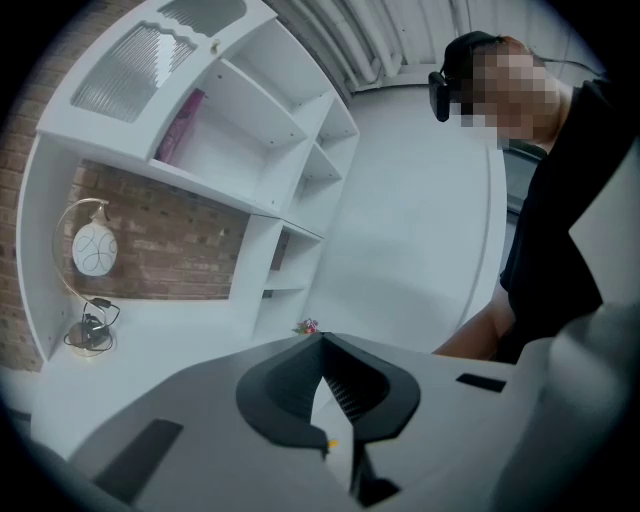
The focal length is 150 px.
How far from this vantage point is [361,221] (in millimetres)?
854

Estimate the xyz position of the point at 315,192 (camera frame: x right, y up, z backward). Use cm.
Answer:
(-2.4, 36.5, -80.4)

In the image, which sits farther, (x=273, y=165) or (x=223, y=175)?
(x=273, y=165)

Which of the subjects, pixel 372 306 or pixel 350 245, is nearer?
pixel 372 306

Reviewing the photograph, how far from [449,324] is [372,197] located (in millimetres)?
789

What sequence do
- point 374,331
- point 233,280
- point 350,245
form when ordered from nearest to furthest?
point 233,280 → point 374,331 → point 350,245

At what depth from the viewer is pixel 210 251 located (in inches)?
24.14

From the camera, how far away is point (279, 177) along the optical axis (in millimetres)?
535

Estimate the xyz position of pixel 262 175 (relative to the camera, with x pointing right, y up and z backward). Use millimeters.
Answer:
(-254, 365, -598)

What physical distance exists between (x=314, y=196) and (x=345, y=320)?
2.376 ft

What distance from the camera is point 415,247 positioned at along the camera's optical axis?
681 mm

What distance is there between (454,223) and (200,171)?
1122 millimetres

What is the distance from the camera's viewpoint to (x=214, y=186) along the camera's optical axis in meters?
0.315

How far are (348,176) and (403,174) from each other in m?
0.357

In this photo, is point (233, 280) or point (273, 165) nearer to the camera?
point (273, 165)

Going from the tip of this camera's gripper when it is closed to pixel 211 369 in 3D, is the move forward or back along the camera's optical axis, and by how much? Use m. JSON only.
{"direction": "back", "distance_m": 0.059}

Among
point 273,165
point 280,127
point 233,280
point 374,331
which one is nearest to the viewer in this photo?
point 280,127

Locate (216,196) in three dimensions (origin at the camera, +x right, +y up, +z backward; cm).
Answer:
(-33.4, 19.9, -41.4)

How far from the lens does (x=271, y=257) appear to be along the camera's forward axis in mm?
530

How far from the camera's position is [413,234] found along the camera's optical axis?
0.692 m

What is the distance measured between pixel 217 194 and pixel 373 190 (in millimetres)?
806

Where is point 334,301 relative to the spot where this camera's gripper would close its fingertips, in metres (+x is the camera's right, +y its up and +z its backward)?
(0.080, -0.208, -0.764)

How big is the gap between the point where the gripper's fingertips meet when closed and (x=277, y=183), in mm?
571

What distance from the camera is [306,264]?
2.547ft

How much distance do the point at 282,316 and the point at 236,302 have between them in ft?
0.949

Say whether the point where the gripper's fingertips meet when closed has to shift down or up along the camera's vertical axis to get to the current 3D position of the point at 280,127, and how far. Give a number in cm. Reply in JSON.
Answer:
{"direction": "up", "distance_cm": 53.9}

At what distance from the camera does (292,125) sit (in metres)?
0.429
